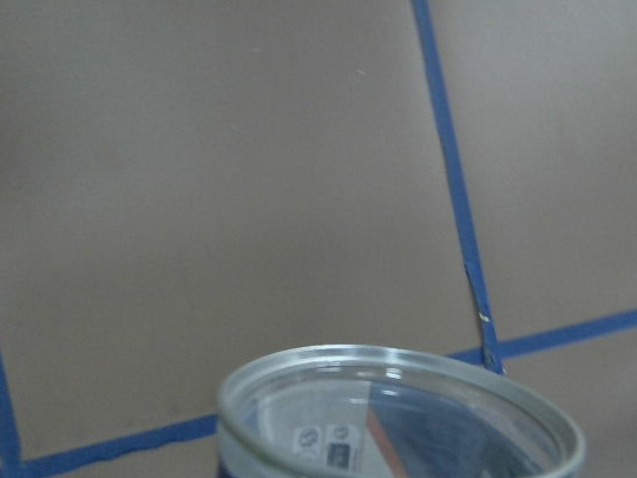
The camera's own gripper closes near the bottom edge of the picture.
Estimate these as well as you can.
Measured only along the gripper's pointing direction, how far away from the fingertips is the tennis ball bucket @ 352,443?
Close to 1.3 cm.
